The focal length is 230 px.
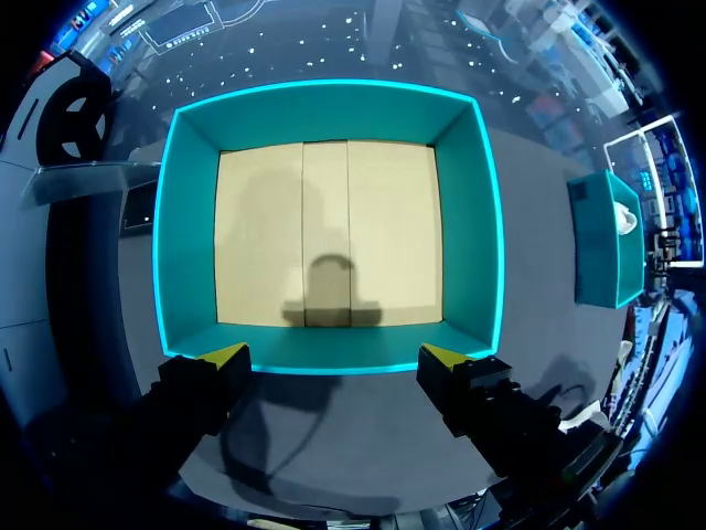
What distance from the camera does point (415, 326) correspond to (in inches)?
12.81

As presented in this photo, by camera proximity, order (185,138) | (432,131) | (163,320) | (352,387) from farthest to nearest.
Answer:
(352,387), (432,131), (185,138), (163,320)

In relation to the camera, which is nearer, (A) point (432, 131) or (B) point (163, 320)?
(B) point (163, 320)

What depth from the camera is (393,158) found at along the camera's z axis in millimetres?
329

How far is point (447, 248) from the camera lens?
1.053ft

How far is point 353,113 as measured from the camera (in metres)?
0.252

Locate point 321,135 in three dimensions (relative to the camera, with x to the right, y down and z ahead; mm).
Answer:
(-35, -190, 307)

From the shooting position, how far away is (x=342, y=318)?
332 millimetres

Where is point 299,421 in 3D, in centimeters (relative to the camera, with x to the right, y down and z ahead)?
(-7.9, 27.3, 33.6)

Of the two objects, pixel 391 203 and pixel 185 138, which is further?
pixel 391 203

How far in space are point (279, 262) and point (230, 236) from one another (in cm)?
9.0

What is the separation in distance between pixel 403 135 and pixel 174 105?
19.00 inches

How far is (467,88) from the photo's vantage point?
336mm

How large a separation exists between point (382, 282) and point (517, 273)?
0.267 metres

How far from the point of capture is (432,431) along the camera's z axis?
0.345 m

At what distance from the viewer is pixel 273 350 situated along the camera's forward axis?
0.768 ft

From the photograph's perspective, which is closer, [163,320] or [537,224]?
[163,320]

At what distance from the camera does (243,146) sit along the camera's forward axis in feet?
1.023

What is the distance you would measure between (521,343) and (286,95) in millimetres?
564

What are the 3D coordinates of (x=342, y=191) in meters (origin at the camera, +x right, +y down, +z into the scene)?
(-0.004, -0.106, 0.329)

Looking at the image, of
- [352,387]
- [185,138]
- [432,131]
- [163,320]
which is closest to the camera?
[163,320]

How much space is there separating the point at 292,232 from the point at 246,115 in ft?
0.585

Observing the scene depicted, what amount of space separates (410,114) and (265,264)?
0.290 metres
